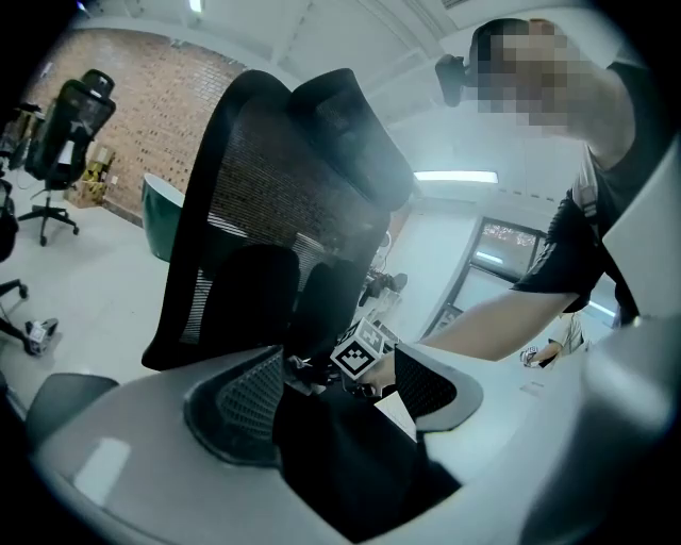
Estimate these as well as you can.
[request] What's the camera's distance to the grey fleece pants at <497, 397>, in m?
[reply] I don't see the grey fleece pants anywhere in the frame.
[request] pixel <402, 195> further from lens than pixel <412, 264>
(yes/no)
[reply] no
